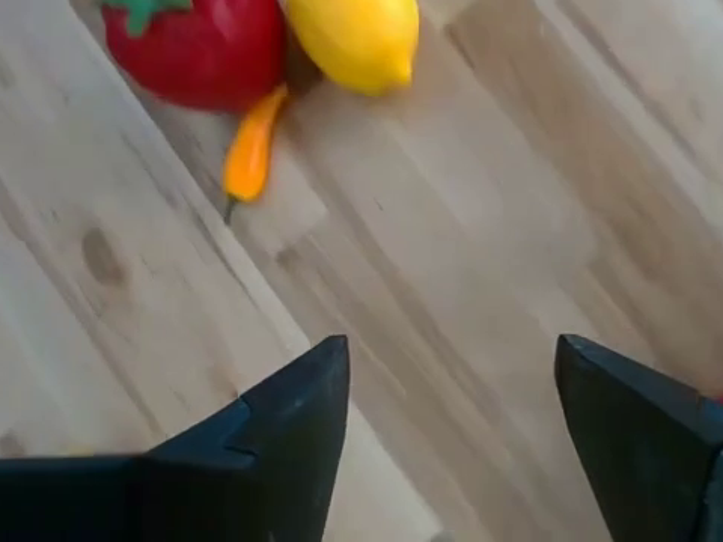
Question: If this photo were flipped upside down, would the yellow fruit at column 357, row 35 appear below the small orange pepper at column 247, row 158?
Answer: yes

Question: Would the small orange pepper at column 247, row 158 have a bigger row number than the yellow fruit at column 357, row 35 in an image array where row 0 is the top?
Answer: yes

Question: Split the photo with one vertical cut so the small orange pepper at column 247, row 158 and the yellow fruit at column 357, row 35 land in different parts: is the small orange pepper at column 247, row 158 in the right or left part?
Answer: left

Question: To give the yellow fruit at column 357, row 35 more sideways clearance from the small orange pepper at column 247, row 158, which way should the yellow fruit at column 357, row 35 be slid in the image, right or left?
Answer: right

